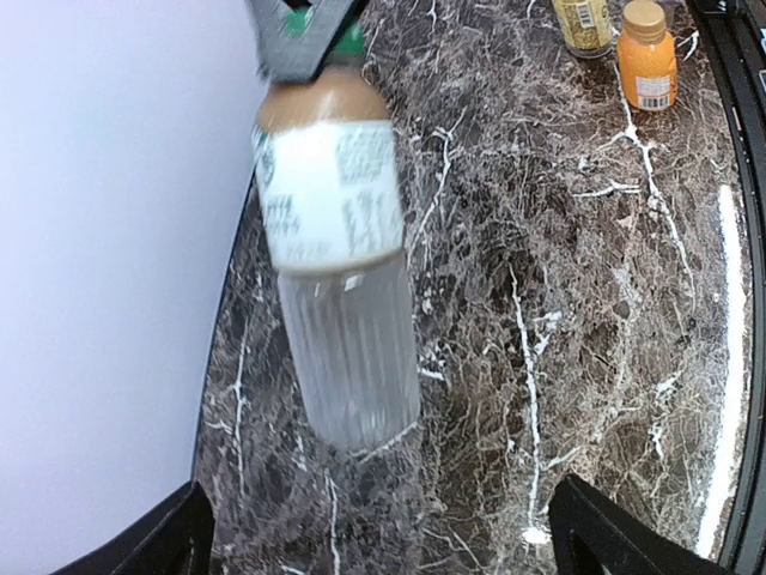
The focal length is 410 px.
the on-screen vertical direction for getting the green cap seen at (x=344, y=47) to the white label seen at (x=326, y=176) is down
Seen from the camera, the offset of the bottle seen at (x=323, y=137) from the white label seen at (x=326, y=176) is 0.1 cm left, 1.2 cm up and 0.5 cm back.
